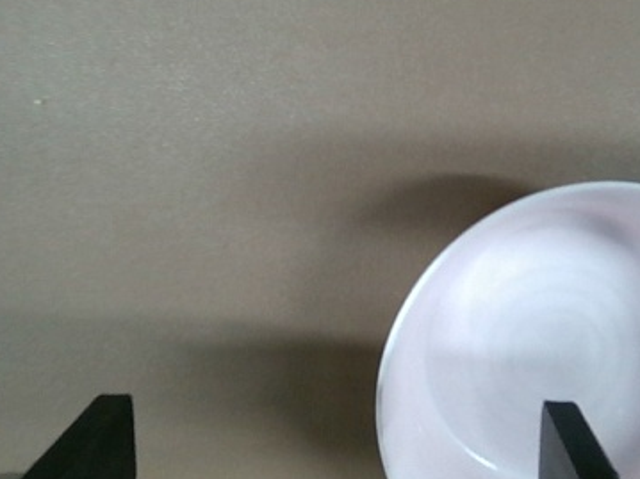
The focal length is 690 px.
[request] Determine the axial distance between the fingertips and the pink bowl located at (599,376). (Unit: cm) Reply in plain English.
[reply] In the pointing direction, the distance still to close between the jaws and the pink bowl located at (599,376) is 5.1 cm.
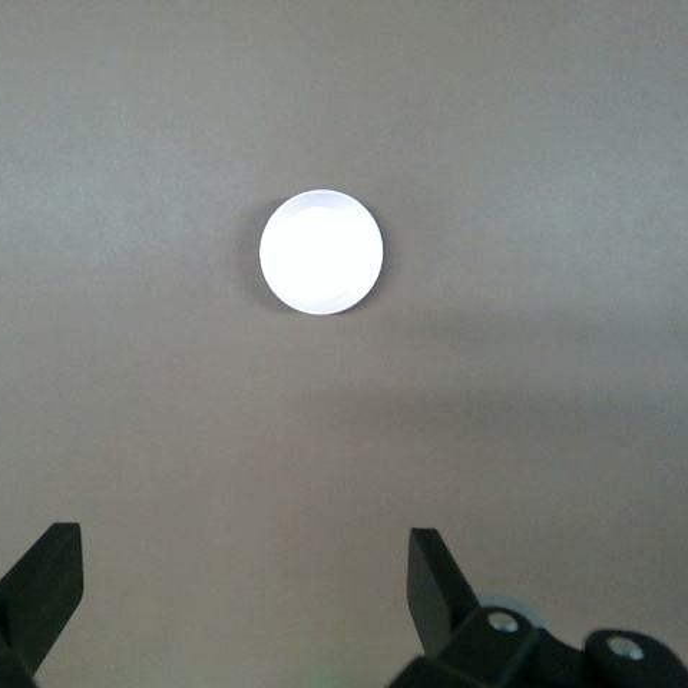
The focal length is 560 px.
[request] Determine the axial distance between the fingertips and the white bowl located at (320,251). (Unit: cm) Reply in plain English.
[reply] In the pointing direction, the distance still to close between the jaws and the white bowl located at (320,251) is 41.3 cm.
